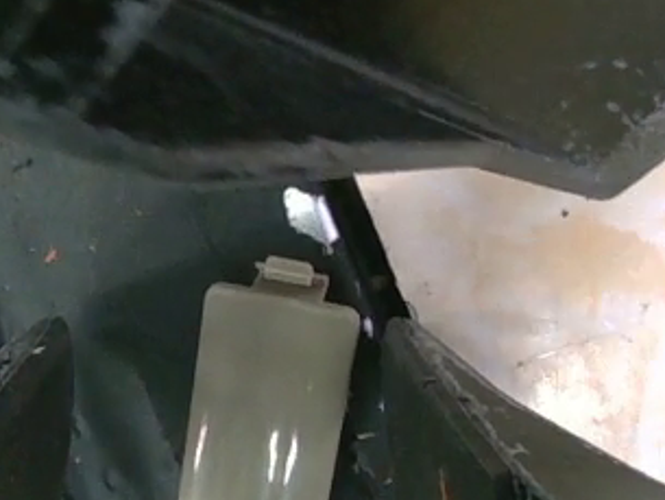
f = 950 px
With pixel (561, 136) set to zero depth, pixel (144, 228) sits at 2.4 inches.
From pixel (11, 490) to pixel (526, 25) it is 2.9 inches.
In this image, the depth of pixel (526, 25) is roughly 2.9 inches.
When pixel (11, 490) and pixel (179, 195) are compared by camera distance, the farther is pixel (179, 195).
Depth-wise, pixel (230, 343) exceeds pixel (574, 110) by 2.3 inches.
